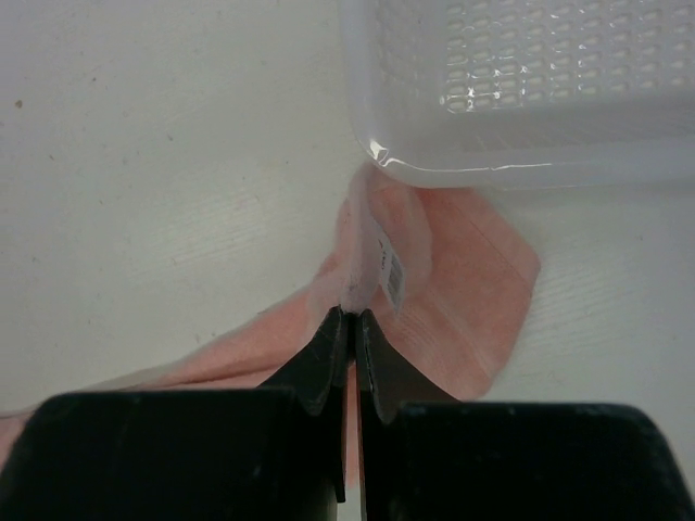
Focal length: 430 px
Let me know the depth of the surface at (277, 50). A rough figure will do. The camera is 29 centimetres from the surface at (277, 50).
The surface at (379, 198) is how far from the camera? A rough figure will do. I'd say 26 centimetres.
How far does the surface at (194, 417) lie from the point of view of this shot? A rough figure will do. Close to 3 centimetres.
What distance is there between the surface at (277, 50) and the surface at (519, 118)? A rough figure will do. Straight line: 17 centimetres.
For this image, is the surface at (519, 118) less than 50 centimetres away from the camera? Yes
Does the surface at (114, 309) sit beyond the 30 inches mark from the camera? No
